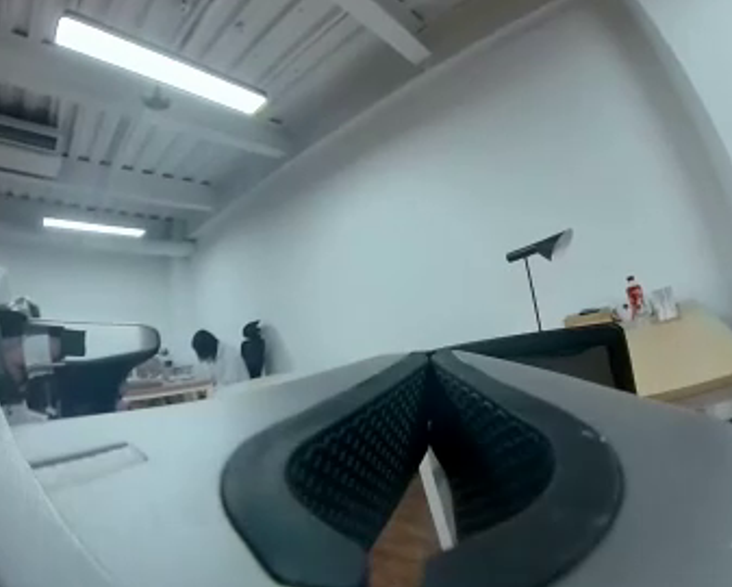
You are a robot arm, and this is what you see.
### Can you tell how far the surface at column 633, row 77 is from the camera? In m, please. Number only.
1.15

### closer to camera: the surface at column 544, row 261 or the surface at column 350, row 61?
surface at column 544, row 261

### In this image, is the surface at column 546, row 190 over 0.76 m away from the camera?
yes

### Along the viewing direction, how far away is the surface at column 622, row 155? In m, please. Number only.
1.30

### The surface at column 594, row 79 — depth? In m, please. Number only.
1.30

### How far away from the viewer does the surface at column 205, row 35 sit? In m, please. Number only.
1.87

